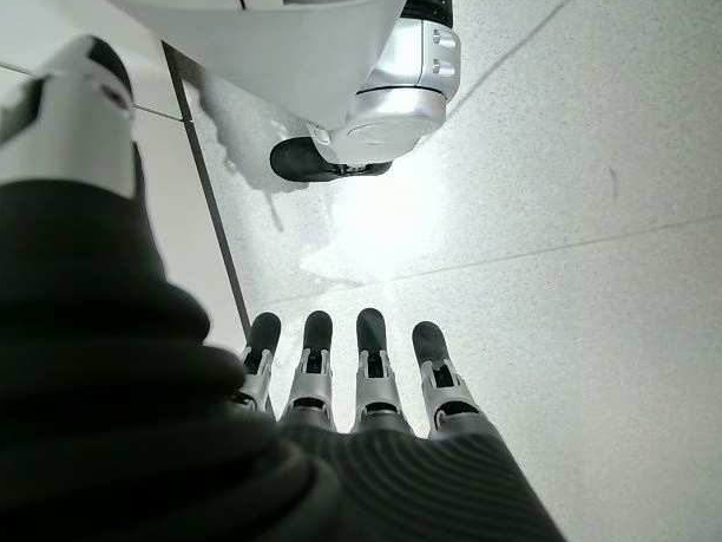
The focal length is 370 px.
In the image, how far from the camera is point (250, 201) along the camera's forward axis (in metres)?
0.546

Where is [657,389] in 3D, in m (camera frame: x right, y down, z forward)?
(0.492, 0.195, 0.693)

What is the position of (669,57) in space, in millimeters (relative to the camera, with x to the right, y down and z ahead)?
(425, -298, 547)

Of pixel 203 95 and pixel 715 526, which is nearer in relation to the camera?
pixel 203 95

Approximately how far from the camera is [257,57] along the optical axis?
0.132 meters

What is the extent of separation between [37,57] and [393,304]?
50.7cm

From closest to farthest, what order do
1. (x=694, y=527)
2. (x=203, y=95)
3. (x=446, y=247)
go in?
1. (x=203, y=95)
2. (x=446, y=247)
3. (x=694, y=527)

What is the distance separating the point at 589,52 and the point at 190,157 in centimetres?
55.6

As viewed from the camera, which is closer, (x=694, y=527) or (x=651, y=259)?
(x=651, y=259)

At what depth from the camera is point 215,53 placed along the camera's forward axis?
0.128 metres

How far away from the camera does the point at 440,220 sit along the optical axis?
579 millimetres

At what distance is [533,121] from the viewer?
1.809 feet

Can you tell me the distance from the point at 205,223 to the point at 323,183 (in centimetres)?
18.4

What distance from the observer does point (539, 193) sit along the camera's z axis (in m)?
0.581

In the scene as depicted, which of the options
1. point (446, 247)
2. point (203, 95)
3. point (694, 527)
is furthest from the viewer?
point (694, 527)

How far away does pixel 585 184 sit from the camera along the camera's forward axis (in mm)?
584

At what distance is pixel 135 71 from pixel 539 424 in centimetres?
78.2

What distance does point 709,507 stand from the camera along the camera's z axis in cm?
77.4

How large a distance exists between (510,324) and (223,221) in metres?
0.487

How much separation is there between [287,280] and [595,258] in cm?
48.1

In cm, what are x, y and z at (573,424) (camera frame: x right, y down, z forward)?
(36.0, 26.0, 69.8)

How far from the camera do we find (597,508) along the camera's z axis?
29.53 inches

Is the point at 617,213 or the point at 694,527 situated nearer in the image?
the point at 617,213
